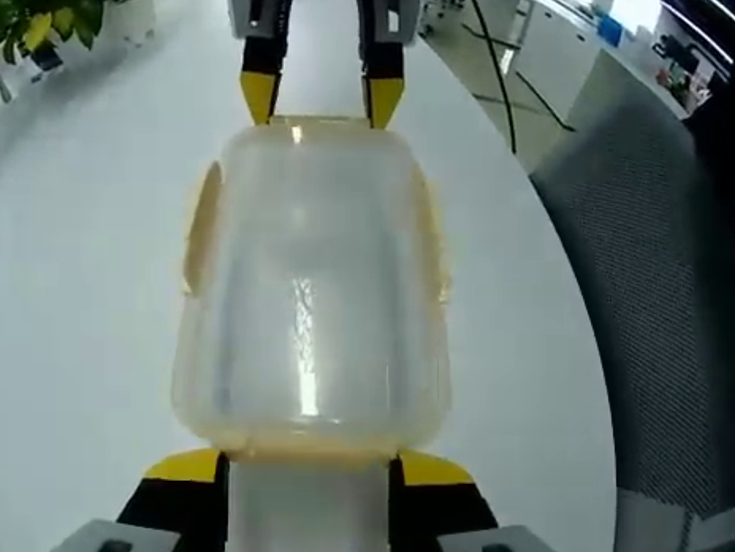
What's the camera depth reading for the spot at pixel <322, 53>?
0.391 m.
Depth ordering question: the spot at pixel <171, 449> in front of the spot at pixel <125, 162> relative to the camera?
Yes.
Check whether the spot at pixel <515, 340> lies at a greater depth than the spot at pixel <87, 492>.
Yes.
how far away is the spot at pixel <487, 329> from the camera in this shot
0.221 m.
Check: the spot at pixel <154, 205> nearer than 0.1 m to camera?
No.
